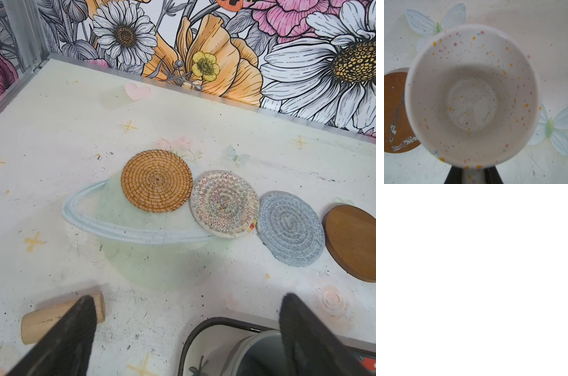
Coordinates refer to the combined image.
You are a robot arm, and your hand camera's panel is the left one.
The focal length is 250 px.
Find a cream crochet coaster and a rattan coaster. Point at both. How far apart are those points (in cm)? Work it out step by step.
Cream crochet coaster: pixel (223, 204), depth ≈ 37.2 cm
Rattan coaster: pixel (156, 180), depth ≈ 37.7 cm
Offset in the image plane ≈ 10.6 cm
Depth offset = 37.7 − 37.2 = 0.5 cm
Distance = √(offset in the image plane² + depth offset²) = √(10.6² + 0.5²) = 10.6 cm
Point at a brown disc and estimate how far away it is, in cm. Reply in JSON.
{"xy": [360, 242], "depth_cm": 36.8}
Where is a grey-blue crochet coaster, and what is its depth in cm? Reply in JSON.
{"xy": [291, 228], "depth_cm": 36.6}
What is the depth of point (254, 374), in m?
0.249
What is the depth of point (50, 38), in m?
0.530
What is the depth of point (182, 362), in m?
0.244
